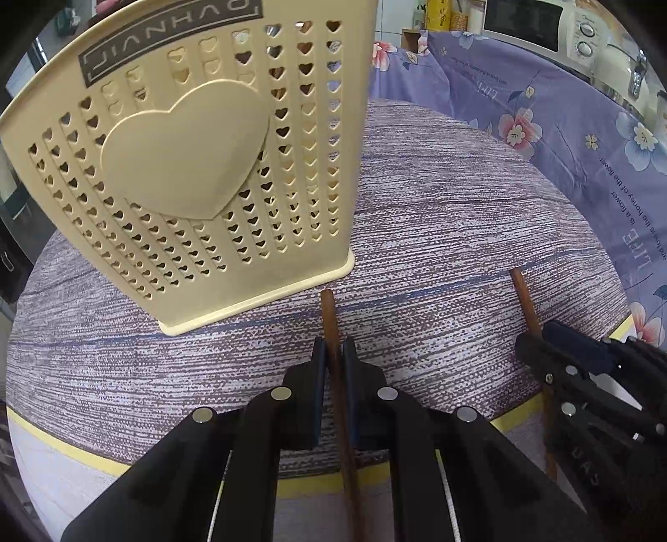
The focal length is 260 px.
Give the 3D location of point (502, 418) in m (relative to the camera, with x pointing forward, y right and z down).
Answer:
(0.100, 0.090, 0.074)

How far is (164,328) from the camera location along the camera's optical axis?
5.16 inches

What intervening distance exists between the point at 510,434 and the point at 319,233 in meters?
0.15

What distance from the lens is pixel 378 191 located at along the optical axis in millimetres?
203

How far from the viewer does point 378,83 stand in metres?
0.49

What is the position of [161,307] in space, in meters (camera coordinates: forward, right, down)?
(0.115, -0.093, 0.015)

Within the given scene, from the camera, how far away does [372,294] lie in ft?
0.48

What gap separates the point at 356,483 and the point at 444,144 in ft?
1.09

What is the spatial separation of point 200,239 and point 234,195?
0.081 ft

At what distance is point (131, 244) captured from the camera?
0.255 ft

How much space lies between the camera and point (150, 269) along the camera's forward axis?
93 mm

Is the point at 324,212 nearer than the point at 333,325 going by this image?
Yes

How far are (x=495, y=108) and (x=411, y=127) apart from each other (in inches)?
19.12

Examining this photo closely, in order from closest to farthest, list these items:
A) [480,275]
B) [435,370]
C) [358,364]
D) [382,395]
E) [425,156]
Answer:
[382,395]
[358,364]
[435,370]
[480,275]
[425,156]

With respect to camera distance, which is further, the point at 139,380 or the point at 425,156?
the point at 425,156

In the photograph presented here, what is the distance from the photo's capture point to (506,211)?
19.1cm

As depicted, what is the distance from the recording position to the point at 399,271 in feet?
0.51
